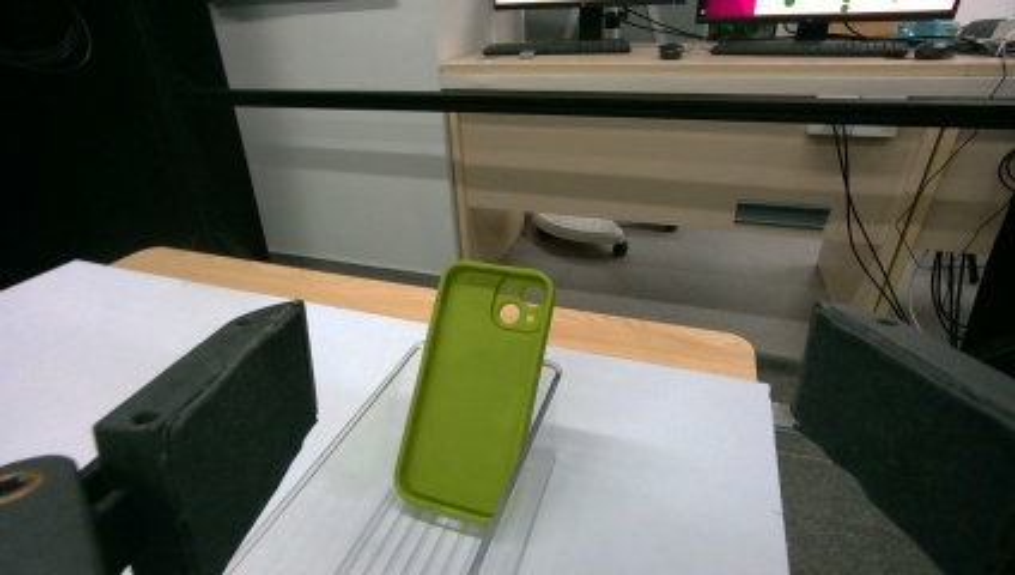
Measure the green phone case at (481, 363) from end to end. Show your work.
Real size: about 15.1 cm
Edges: (447, 511), (505, 266)
Size in the image = sqrt((505 - 447)^2 + (511 - 266)^2) = 252 px
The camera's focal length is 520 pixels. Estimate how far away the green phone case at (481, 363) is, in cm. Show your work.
Distance from the camera = focal length * real size / size in the image = 520 * 15.1 / 252 = 31.2 cm
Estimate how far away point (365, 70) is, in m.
1.48
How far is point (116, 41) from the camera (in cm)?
133.7
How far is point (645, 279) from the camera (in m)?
1.85
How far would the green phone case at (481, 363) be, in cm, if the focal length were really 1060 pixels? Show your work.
Distance from the camera = focal length * real size / size in the image = 1060 * 15.1 / 252 = 63.5 cm
